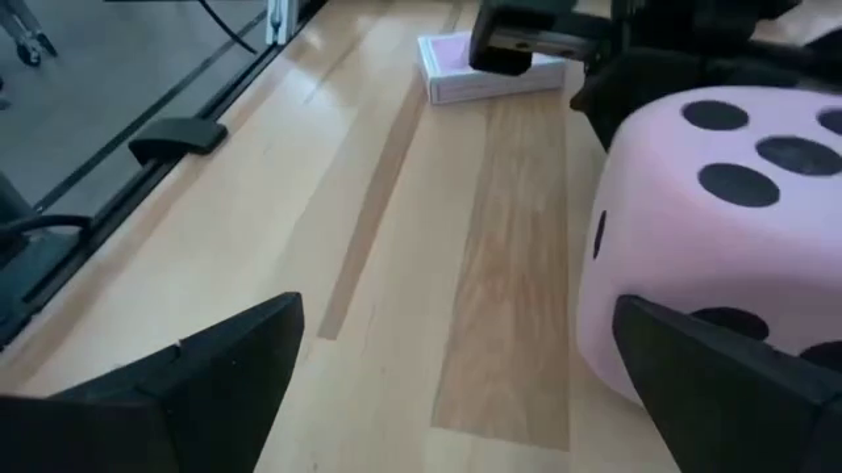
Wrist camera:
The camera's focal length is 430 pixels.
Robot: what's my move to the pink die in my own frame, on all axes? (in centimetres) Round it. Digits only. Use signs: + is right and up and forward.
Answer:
(+5, +2, -1)
